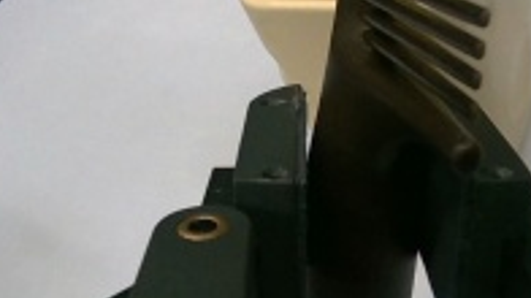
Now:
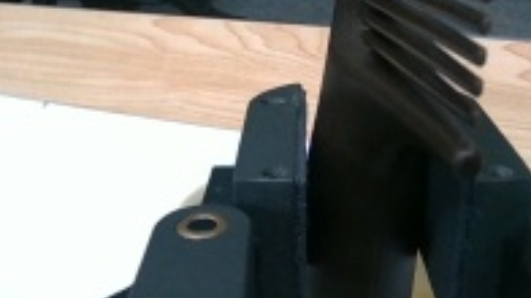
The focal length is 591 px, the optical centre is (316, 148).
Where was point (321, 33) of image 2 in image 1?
out of view
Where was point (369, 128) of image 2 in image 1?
on the gripper
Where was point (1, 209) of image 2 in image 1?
[176, 21]
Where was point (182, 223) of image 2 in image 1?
on the gripper
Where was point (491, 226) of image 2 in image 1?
on the gripper
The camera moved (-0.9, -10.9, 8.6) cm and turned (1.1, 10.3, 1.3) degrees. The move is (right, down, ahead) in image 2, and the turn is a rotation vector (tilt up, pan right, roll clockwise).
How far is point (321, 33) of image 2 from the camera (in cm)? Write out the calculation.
Match in image 1: out of view, so can't triangulate
Depth by eye: about 35.5 cm
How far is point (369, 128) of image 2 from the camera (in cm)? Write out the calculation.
Match in image 1: it moves with the camera, so can't triangulate
Depth by eye: about 8.9 cm
